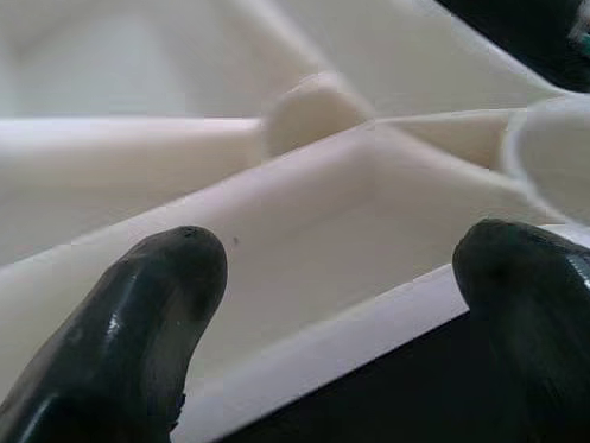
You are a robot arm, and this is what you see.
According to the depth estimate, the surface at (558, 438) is 66 mm from the camera.
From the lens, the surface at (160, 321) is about 68 mm away.
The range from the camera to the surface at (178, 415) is 80 mm.
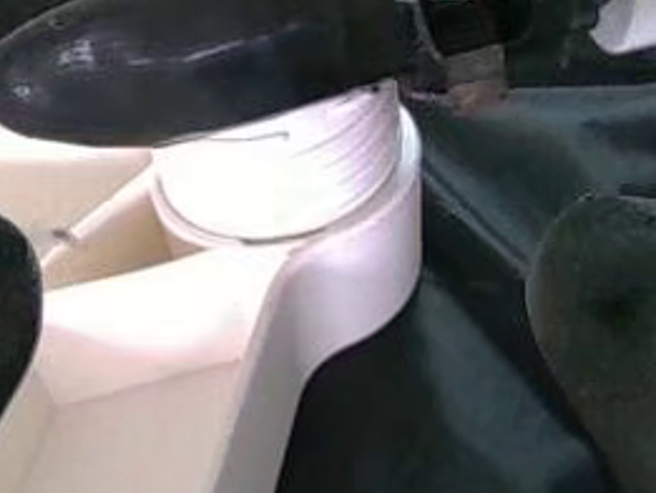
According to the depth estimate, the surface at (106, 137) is 152 mm from the camera.
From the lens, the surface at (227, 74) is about 142 mm away.
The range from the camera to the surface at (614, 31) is 161 mm.
